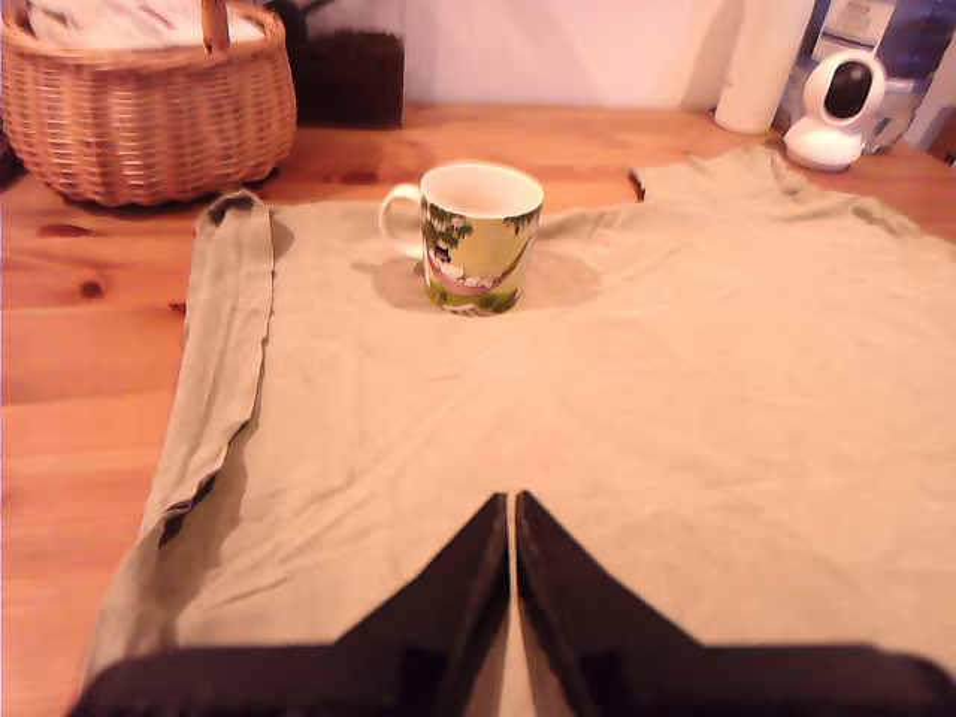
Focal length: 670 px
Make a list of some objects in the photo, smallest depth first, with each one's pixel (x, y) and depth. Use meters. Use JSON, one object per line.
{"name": "green floral mug", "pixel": [481, 220], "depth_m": 0.415}
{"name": "beige cloth", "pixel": [734, 386], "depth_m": 0.434}
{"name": "wicker basket", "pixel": [157, 126], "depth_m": 0.488}
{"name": "white security camera", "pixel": [844, 88], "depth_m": 0.724}
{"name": "clear plastic bottle", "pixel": [910, 38], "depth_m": 0.729}
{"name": "white cylinder", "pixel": [767, 48], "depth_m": 0.786}

